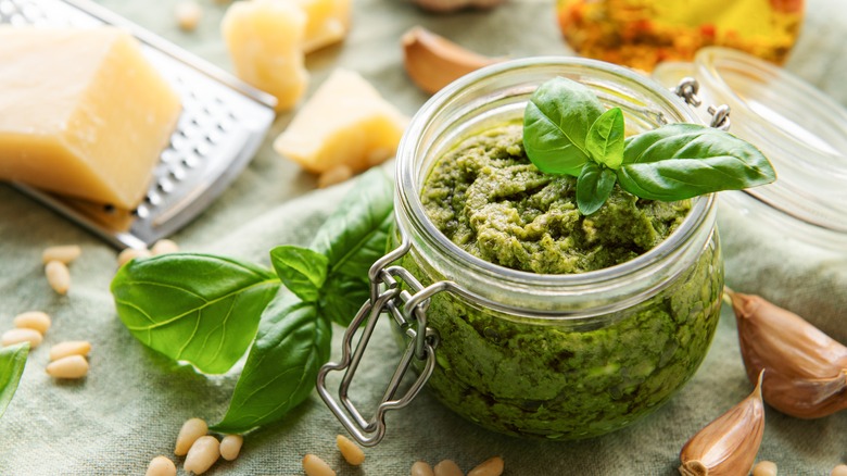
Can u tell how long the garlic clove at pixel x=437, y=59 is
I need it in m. About 0.040 metres.
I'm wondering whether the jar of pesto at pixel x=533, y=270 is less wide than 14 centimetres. Yes.
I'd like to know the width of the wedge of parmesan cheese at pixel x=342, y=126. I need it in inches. About 2.0 inches.
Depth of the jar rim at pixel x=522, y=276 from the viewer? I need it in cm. About 32.3 centimetres.
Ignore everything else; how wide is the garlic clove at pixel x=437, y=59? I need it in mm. About 24 millimetres.
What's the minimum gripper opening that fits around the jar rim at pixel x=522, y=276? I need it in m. About 0.083 metres.
